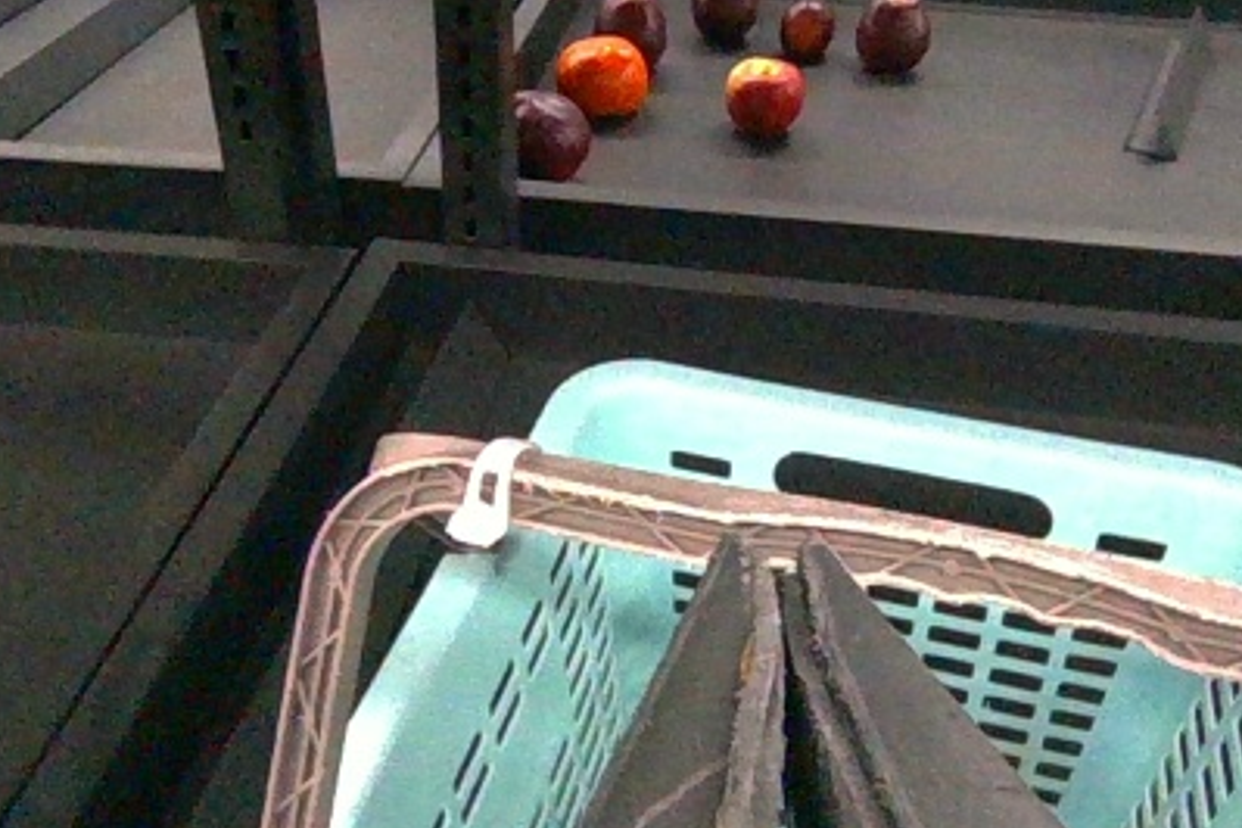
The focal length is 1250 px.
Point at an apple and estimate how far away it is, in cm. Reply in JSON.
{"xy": [764, 85], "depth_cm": 122.3}
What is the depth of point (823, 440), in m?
0.485
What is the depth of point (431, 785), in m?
0.363
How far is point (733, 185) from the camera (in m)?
1.140
